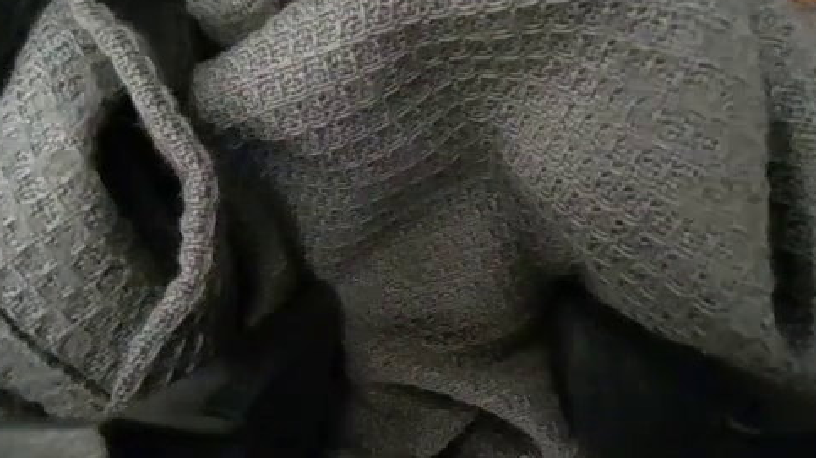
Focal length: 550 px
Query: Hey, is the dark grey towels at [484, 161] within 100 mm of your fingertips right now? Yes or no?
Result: yes
